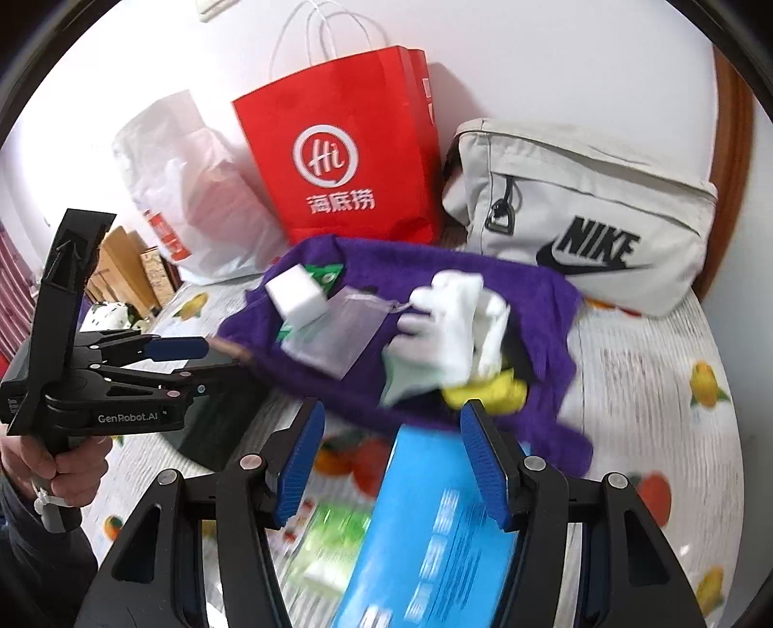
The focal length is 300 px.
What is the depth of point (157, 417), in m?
0.109
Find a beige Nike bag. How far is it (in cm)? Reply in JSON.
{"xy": [580, 213], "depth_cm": 23.7}
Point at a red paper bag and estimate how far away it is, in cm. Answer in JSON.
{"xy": [348, 160], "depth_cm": 30.5}
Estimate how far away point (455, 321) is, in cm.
22.4
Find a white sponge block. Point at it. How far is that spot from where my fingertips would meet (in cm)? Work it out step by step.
Where the fingertips would meet: pixel (395, 410), depth ~ 12.9 cm
White sponge block: pixel (296, 292), depth ~ 31.9 cm
Ahead = object depth - fingertip depth = 31.9 - 12.9 = 19.0 cm
Right of the fingertips ~ -10.9 cm
Down from the fingertips ~ -7.6 cm
Distance = sqrt(ahead**2 + right**2 + down**2) = sqrt(19.0**2 + (-10.9)**2 + (-7.6)**2) = 23.2 cm
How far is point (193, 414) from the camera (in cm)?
21.1
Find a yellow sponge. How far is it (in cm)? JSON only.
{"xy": [488, 394], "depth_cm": 20.4}
